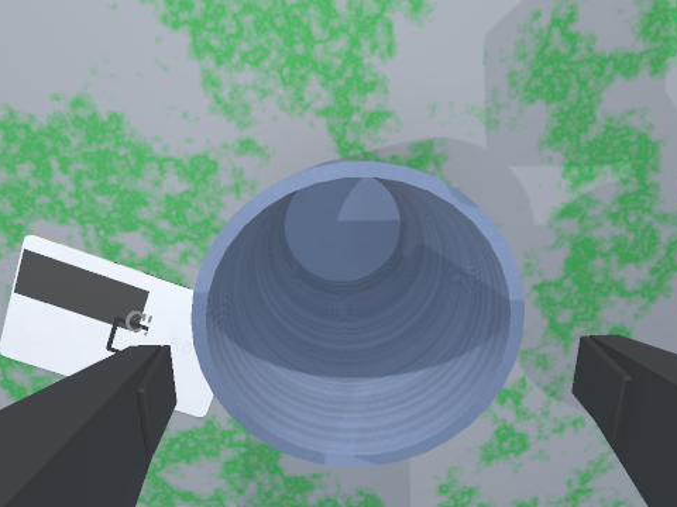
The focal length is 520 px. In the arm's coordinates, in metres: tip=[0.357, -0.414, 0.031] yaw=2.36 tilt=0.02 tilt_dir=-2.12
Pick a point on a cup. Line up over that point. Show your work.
Cup: pixel (357, 313)
Where the gripper would land: (349, 234)
Offset right in the image ≈ 0.002 m
Offset up in the image ≈ -0.021 m
Image right, in the arm's axes = (cos(yaw), sin(yaw)) = (cos(2.36), sin(2.36)) = (-0.710, 0.704)
Image up, in the arm's axes = (-sin(yaw), cos(yaw)) = (-0.704, -0.710)
Move = offset right × image right + offset up × image up = 0.002 × (-0.710, 0.704) + (-0.021) × (-0.704, -0.710) = (0.013, 0.016) m
Target = tip + move = (0.357, -0.414) + (0.013, 0.016) = (0.370, -0.398) m
Length of the move = √(0.013² + 0.016²) = 0.021 m
Lined up to begin with (within 0.02 m)? 0.021 ≥ 0.02, so no
